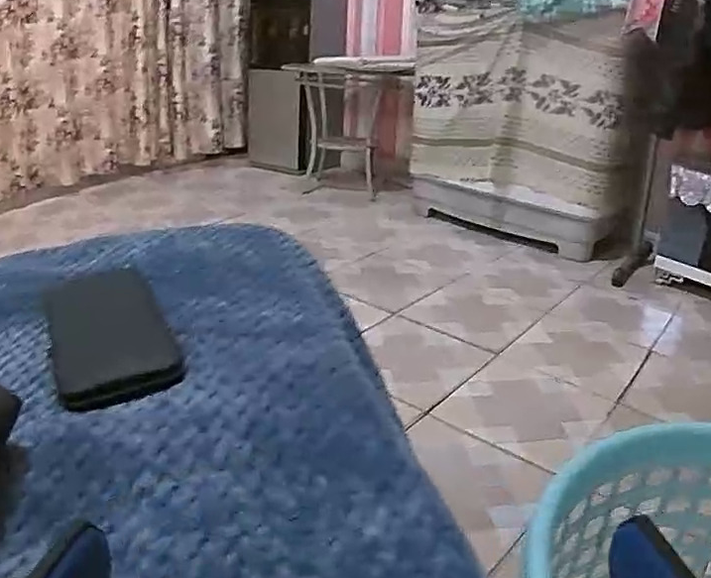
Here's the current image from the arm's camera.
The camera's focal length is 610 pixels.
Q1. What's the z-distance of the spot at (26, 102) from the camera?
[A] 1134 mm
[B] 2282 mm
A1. [B]

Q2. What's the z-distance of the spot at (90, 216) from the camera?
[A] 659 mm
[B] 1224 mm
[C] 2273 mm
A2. [C]

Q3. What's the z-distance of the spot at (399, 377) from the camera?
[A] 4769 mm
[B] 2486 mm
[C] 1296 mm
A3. [C]

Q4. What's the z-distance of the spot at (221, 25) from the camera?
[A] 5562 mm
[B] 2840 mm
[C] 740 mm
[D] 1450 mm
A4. [B]

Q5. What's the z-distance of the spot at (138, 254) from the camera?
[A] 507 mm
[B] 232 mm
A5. [A]

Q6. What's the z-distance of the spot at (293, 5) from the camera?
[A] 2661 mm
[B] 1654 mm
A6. [A]

